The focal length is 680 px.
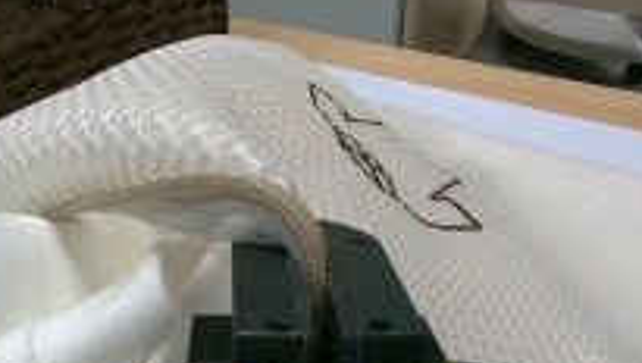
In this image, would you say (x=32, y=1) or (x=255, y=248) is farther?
(x=32, y=1)

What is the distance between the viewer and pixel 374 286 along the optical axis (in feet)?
0.29

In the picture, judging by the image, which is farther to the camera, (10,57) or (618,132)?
(618,132)

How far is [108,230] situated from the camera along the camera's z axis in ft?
0.43

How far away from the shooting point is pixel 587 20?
5.465ft

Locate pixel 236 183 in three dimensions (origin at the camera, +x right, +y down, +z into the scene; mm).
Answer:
(-13, 0, 102)

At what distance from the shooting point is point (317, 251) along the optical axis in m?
0.10

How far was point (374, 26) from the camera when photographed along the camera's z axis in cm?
141.6

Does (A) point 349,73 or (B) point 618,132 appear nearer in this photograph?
(B) point 618,132

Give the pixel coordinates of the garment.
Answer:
[51, 314]

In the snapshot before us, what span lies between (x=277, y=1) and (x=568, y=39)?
649mm

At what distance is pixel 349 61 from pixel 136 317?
0.38 meters

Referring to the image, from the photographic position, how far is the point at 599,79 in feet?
5.27

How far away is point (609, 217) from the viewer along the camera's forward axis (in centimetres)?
30.5

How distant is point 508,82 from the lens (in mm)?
441

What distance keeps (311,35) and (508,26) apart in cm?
127.8

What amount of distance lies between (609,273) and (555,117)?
13.7 cm

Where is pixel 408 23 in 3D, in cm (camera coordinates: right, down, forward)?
(16.7, -30.7, 139.0)
